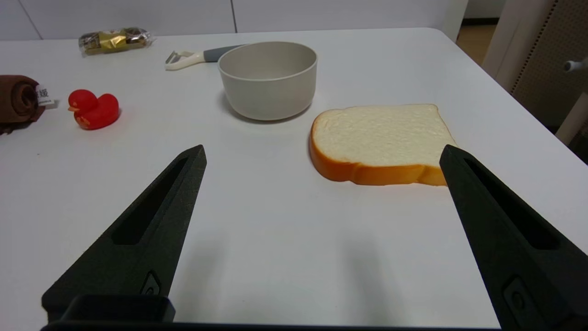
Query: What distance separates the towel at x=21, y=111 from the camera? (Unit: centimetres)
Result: Around 34.5cm.
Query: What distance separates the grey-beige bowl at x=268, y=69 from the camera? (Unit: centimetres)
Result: Around 40.0cm.
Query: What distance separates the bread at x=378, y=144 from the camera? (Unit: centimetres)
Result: Around 27.2cm.
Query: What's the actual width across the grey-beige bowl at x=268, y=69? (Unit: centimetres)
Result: About 10.1cm, judging by the image.
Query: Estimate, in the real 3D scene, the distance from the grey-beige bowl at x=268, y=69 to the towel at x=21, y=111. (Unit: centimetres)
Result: 29.6cm
